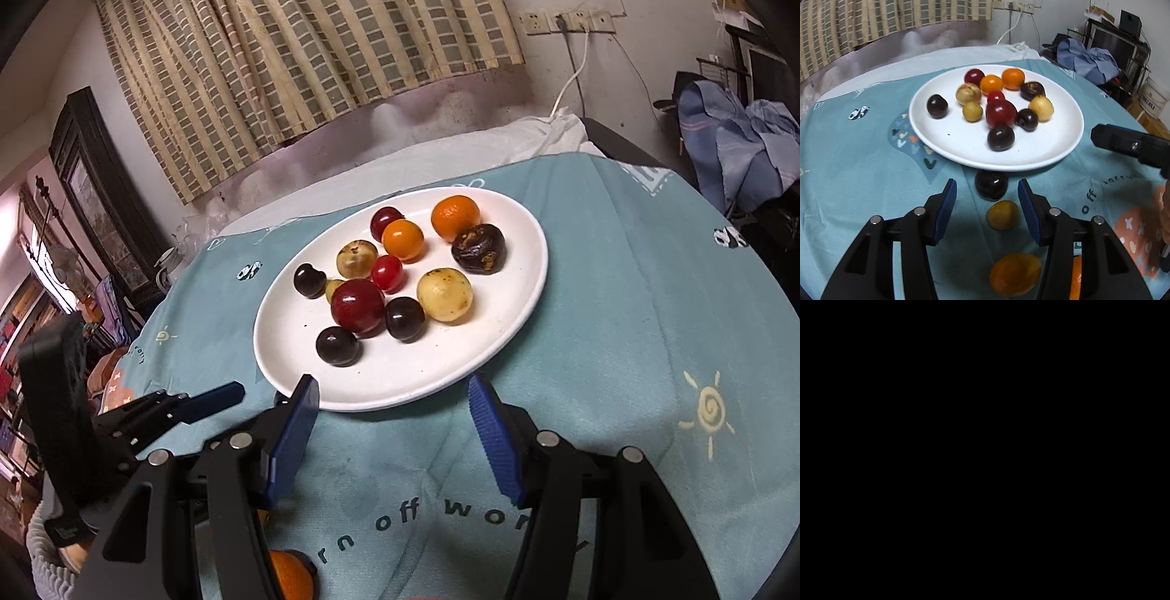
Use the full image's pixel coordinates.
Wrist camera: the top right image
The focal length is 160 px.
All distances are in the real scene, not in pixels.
The point at (1072,220) and the point at (1046,148) are 129 millimeters apart.
From the point at (1043,81) to the point at (939,71) it is 243 millimeters.
The range from the camera to the point at (1023,145) is 187 millimeters.
Straight-line distance, the point at (1023,145) to the point at (955,124): 97 millimeters.
The camera sees the point at (1041,173) at a depth of 166 millimeters.
Looking at the point at (1043,81) and the point at (955,124), the one further back is the point at (1043,81).
In this photo, of the point at (1072,220) and the point at (939,71), the more distant one is the point at (939,71).
